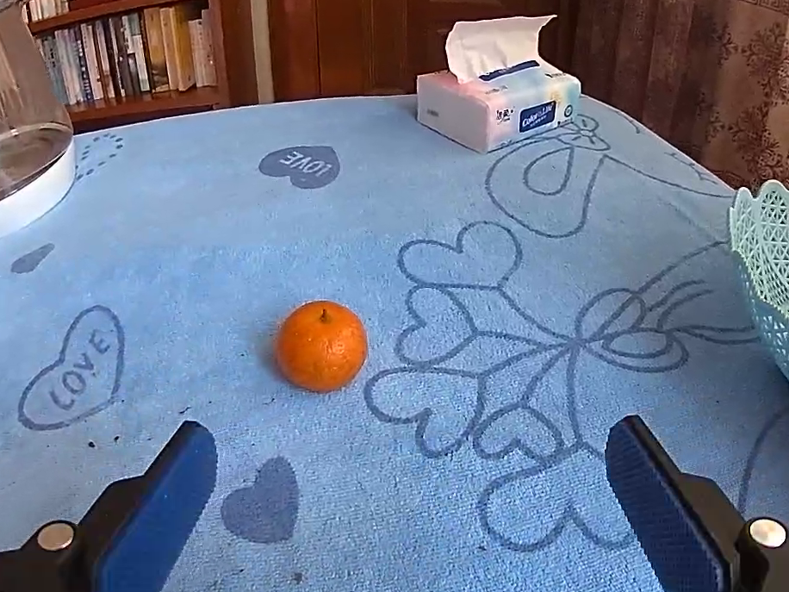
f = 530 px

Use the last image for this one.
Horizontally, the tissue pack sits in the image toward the right.
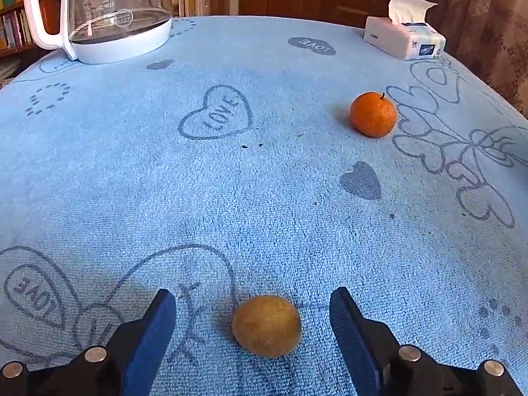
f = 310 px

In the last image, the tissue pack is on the right.
